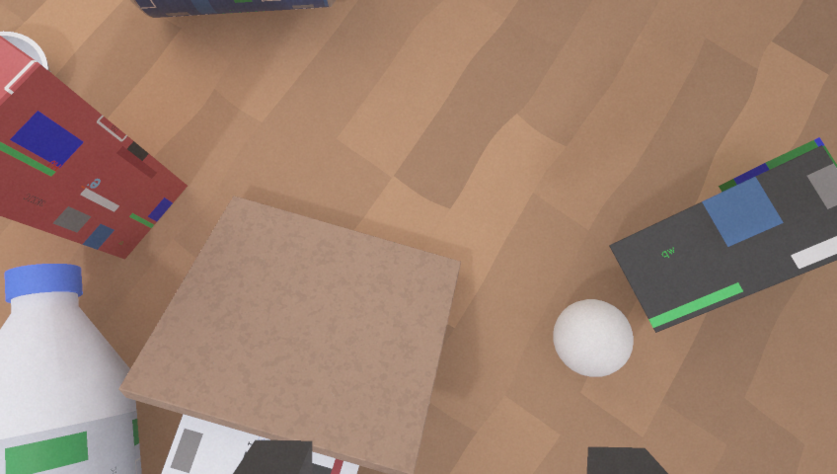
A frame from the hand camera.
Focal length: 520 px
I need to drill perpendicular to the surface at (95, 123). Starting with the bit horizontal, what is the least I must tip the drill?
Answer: around 0 degrees
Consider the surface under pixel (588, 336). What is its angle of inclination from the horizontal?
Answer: around 26 degrees
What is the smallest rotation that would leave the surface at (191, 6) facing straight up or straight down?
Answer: around 81 degrees
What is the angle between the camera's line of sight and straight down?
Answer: around 13 degrees
